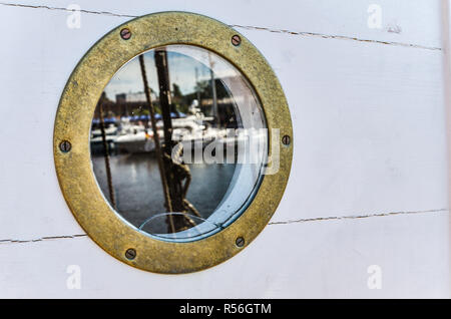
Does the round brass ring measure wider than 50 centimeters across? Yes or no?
no

